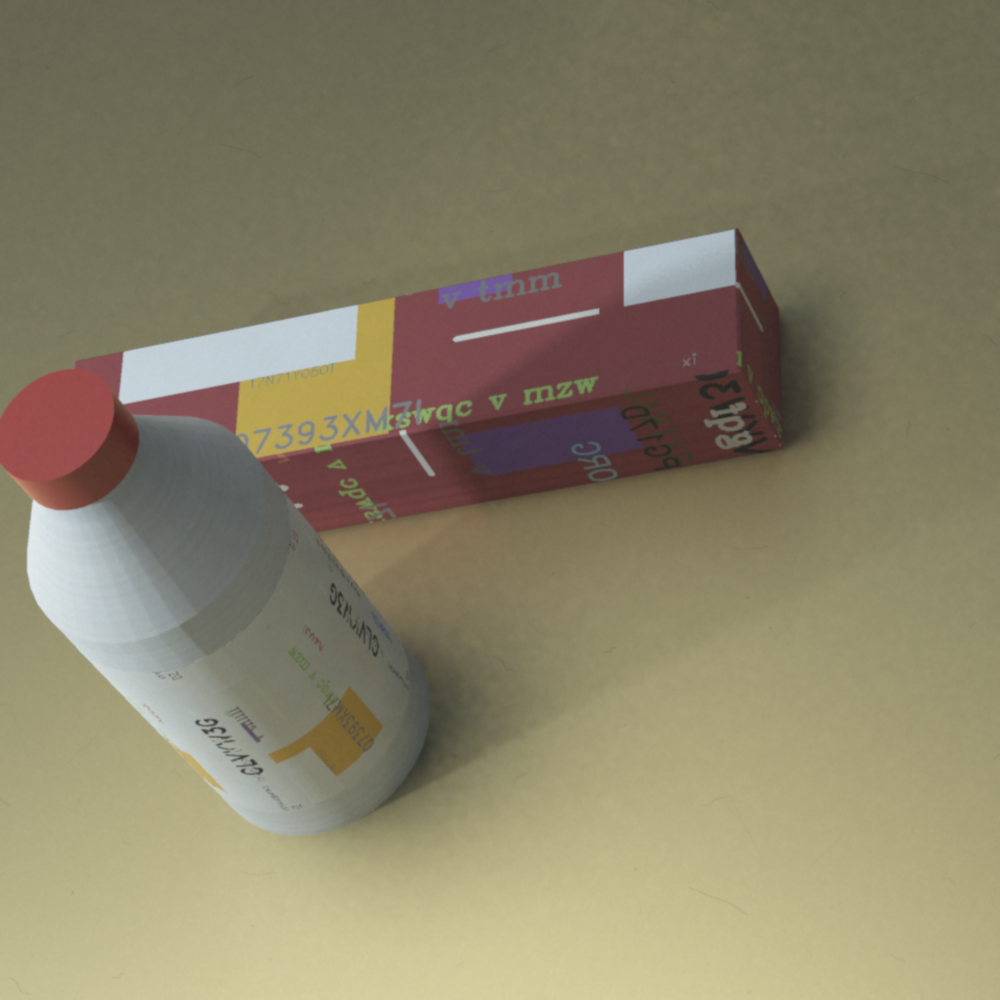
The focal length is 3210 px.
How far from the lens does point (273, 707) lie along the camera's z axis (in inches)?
30.82

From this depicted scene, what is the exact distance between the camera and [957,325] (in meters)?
0.844

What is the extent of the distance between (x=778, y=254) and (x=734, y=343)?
0.223ft

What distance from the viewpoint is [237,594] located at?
751mm

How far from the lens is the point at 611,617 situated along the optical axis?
2.741 ft

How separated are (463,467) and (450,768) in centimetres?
8.2

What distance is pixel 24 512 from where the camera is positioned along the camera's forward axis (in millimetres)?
925

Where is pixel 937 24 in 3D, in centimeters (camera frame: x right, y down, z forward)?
(12.2, -13.3, 89.8)

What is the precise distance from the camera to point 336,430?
848 millimetres

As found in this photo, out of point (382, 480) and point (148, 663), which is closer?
point (148, 663)

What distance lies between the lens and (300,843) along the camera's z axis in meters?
0.834

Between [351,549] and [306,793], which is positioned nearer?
[306,793]

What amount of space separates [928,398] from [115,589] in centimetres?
22.6

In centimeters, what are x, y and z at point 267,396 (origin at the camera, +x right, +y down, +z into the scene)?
(-6.2, -2.8, 86.2)

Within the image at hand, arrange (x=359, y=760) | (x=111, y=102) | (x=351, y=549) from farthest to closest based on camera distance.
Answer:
(x=111, y=102) → (x=351, y=549) → (x=359, y=760)

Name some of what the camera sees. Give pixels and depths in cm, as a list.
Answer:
- box (489, 382): 83.8 cm

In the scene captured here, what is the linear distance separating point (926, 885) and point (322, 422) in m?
0.205

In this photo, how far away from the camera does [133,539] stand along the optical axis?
0.737 m
